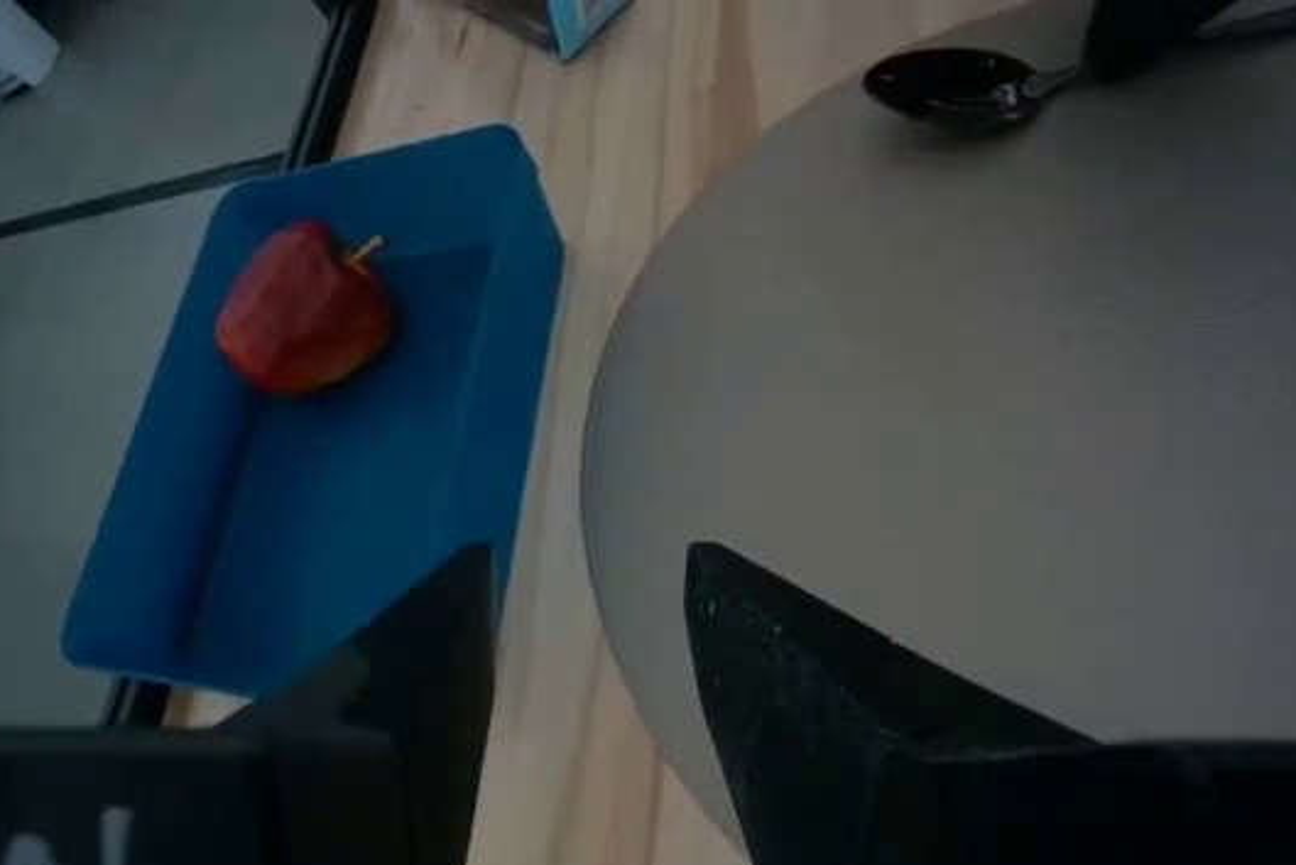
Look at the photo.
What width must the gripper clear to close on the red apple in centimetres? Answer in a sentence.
A grasp on the red apple requires a jaw opening of about 9.5 cm.

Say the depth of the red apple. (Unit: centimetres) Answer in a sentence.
The depth of the red apple is 37.7 cm.

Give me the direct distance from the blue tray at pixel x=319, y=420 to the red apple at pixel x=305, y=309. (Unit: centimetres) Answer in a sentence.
Going straight from the blue tray to the red apple covers 6.7 cm.

